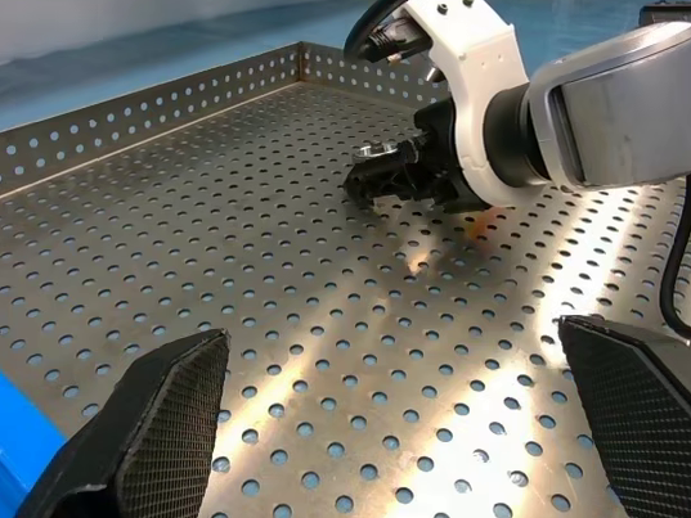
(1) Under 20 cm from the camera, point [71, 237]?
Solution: no
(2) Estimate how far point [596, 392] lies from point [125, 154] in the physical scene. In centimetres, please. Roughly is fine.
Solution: Looks like 38 cm.
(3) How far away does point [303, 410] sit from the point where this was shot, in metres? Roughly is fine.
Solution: Estimated at 0.20 m.
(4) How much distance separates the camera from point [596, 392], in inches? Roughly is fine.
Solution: 4 in, roughly.
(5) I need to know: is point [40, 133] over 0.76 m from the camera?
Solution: no
